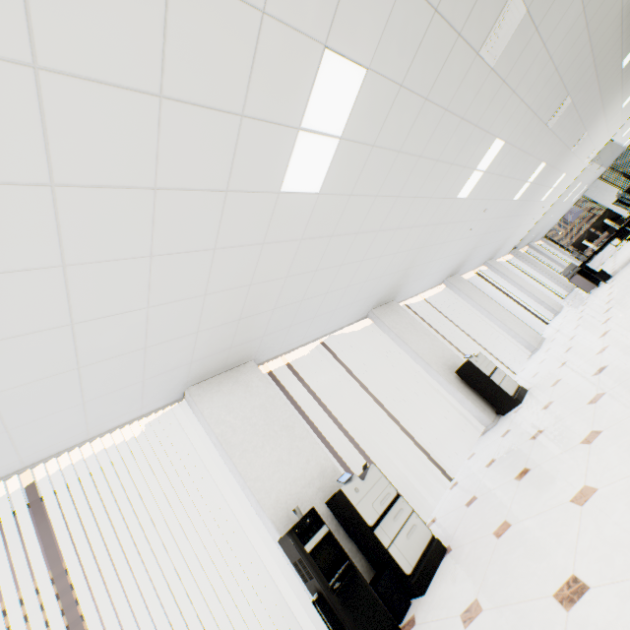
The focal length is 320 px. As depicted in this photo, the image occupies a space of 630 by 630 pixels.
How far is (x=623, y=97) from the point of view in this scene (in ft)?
28.4

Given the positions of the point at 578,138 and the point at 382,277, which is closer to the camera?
the point at 382,277

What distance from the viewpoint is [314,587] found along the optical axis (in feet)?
8.70

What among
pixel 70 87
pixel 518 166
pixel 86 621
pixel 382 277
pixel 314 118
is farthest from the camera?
pixel 86 621

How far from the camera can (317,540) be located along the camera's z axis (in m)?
2.73

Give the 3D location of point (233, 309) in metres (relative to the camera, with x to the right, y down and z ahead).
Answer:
(-0.86, -0.06, 3.32)

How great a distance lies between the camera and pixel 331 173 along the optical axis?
9.47 ft

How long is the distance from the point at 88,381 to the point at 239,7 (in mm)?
2809

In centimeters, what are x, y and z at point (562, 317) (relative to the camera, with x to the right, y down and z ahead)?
(745, 7, 948)

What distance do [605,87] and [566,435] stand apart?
818 centimetres

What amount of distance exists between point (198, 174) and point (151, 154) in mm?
316

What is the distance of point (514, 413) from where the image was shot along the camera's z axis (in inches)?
198

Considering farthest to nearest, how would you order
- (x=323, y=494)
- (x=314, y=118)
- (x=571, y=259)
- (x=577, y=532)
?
(x=571, y=259) > (x=323, y=494) > (x=314, y=118) > (x=577, y=532)

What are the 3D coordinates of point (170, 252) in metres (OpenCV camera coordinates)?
(-1.06, -0.46, 2.31)

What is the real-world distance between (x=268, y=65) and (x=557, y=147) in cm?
874

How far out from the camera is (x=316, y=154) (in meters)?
2.60

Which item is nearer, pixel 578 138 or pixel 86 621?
pixel 578 138

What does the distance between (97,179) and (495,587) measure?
3430mm

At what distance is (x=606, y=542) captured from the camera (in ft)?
5.38

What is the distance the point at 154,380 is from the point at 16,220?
203 centimetres

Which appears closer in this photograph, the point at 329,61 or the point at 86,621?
the point at 329,61

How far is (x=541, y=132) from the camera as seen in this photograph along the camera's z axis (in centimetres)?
605

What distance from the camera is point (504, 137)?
197 inches
